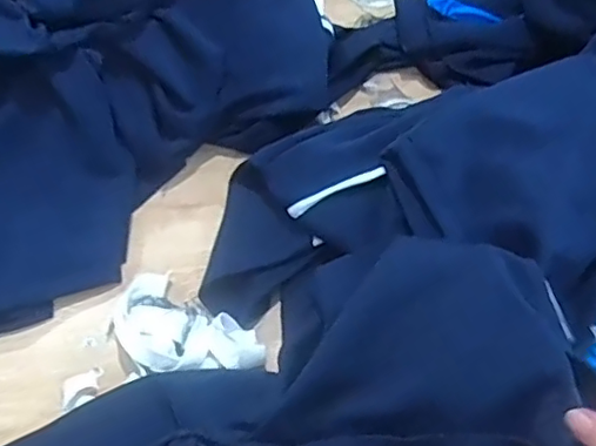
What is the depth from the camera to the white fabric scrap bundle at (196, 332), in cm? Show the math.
Edge pixels: (110, 332), (255, 332)
Real size parallel to the image plane ≈ 11.3 cm
Size in the image = 255 − 110 = 145 px
Focal length ≈ 650 px
Depth = focal length × real size / size in the image = 650 × 11.3 / 145 = 50.7 cm
